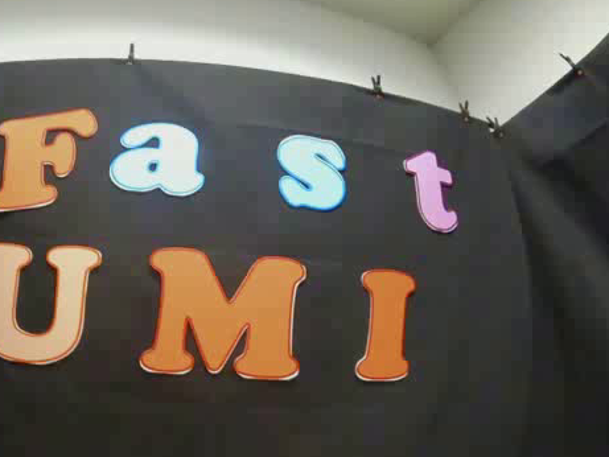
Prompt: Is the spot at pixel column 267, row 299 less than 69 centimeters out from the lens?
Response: No.

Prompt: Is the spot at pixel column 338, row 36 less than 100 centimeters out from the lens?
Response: No.

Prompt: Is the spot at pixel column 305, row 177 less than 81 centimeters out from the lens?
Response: No.

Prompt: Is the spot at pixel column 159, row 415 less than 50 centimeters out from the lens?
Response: No.

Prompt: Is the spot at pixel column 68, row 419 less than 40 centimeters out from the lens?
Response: No.

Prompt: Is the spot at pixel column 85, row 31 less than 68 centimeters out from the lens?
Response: No.

